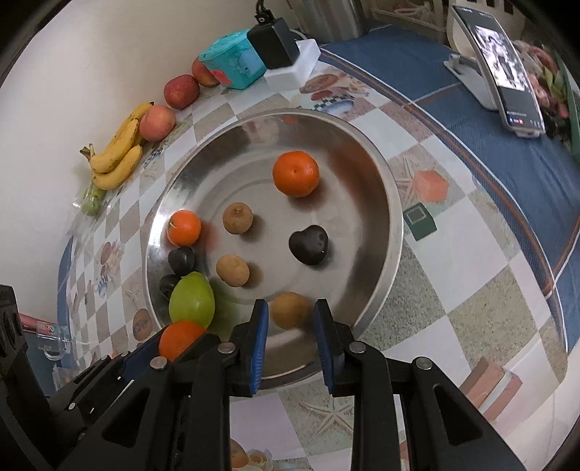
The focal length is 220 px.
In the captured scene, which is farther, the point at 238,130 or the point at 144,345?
the point at 238,130

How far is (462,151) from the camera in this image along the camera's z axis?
0.441ft

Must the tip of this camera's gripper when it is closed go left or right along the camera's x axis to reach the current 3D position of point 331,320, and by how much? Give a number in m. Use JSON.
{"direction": "right", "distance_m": 0.019}

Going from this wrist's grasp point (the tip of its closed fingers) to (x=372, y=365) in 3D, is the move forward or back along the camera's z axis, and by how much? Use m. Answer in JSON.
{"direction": "back", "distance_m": 0.061}

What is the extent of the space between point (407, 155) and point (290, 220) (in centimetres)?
11.5

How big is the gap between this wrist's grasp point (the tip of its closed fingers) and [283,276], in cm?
4.2

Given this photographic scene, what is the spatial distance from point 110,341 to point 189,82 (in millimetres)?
474

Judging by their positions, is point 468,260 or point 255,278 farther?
point 255,278

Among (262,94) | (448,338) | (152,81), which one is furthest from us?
(152,81)

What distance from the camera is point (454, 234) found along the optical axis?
12.6cm

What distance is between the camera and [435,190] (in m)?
0.138

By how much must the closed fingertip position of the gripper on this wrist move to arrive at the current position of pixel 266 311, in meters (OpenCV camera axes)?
(-0.013, -0.005, -0.019)

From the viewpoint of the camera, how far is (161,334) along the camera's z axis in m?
0.132

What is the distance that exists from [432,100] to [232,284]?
26.7cm

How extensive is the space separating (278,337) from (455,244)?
144mm

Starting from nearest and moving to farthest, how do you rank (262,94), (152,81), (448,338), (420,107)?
(448,338) → (420,107) → (262,94) → (152,81)

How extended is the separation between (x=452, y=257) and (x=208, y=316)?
18.7 centimetres

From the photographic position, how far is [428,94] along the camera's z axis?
6.31 inches

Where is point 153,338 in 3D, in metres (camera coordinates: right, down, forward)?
(-0.096, 0.063, 0.128)

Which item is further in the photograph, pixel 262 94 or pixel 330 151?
pixel 262 94

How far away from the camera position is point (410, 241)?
0.138 metres

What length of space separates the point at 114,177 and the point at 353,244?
1.525 ft

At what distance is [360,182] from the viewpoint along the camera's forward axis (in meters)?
0.151

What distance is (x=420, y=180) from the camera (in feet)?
0.476

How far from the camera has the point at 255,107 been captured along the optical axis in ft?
0.807

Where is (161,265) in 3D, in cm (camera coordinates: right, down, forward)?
(-13.1, 1.7, 20.1)

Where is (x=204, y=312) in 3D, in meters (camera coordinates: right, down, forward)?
(-0.066, 0.050, 0.160)
